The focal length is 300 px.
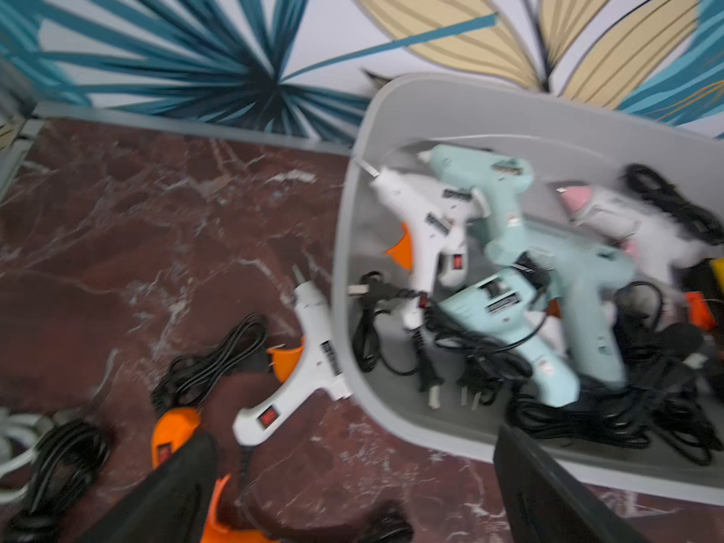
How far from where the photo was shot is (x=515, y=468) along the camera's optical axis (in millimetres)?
85

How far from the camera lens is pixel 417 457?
270 mm

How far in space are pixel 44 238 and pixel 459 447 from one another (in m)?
0.406

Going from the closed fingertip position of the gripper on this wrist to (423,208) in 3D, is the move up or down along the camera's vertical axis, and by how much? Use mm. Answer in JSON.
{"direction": "up", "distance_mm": 103}

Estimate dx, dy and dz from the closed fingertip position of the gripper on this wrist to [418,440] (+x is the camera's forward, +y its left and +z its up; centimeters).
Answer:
(9.6, -3.7, -4.9)

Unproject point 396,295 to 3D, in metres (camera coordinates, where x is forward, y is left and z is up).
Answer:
(0.260, -0.029, -0.019)

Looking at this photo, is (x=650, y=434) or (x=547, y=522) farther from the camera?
(x=650, y=434)

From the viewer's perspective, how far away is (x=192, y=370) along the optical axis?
251 millimetres

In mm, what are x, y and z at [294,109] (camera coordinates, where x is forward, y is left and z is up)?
(364, 82, 183)

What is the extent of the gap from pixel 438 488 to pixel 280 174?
0.335 meters

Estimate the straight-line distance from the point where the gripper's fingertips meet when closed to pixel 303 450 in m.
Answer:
0.195

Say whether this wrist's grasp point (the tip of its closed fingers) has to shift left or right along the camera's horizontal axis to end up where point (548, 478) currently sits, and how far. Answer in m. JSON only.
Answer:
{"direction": "right", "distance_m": 0.046}

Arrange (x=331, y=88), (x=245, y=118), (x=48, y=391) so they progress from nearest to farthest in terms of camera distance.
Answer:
1. (x=48, y=391)
2. (x=331, y=88)
3. (x=245, y=118)

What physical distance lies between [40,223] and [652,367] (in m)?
0.573

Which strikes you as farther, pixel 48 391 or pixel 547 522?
pixel 48 391

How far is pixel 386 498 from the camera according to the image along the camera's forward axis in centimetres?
25.7

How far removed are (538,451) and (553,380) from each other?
205 millimetres

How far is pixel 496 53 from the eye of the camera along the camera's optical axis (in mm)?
302

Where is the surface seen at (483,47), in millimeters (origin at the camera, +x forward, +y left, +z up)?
(298, -117, 205)

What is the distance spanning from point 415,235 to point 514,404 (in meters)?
0.160

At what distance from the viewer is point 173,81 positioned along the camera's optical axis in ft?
1.102

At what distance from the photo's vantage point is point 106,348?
0.264 metres

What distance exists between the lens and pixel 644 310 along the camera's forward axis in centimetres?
32.0

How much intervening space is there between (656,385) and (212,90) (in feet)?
1.651

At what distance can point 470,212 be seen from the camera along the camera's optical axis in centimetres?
31.7

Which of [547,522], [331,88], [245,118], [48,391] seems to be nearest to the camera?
[547,522]
